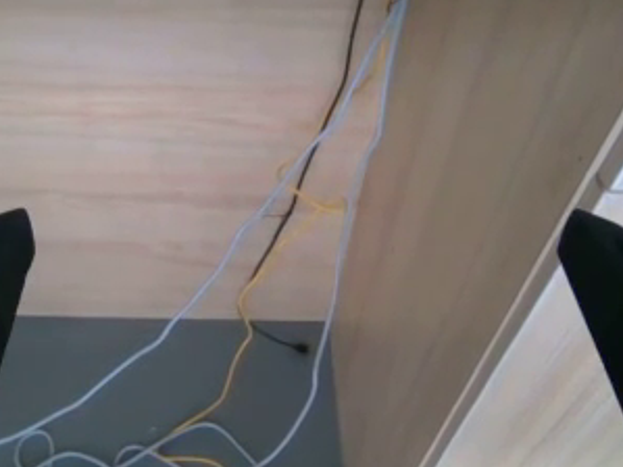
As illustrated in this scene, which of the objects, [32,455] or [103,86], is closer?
[103,86]

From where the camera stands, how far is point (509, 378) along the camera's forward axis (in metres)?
0.600

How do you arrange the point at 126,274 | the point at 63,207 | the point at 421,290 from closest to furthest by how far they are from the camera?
the point at 421,290, the point at 63,207, the point at 126,274

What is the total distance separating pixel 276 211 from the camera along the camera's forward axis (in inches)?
44.43

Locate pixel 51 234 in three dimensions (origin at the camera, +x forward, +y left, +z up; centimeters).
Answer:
(114.6, 43.2, -0.2)

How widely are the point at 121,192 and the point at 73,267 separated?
209 millimetres

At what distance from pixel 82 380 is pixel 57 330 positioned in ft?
0.396

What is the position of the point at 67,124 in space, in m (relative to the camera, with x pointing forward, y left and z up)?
(0.987, 0.346, 0.155)

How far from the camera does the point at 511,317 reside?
22.36 inches

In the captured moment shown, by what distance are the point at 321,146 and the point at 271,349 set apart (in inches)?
17.17

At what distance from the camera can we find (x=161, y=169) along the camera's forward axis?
105.7 centimetres

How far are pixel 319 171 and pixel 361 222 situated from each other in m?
0.099

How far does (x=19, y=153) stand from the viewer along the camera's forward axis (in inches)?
40.16

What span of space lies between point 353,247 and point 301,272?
0.127 m

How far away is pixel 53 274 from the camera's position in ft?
3.987

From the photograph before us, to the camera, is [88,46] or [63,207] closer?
[88,46]

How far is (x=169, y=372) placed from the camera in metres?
1.244

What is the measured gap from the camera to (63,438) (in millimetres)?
1143

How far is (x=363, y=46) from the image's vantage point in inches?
36.12

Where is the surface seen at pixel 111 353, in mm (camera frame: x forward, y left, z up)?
(1256, 362, -219)

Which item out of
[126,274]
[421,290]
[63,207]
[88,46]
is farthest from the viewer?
[126,274]

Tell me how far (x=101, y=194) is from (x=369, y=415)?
20.73 inches

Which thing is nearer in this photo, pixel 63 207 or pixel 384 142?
pixel 384 142
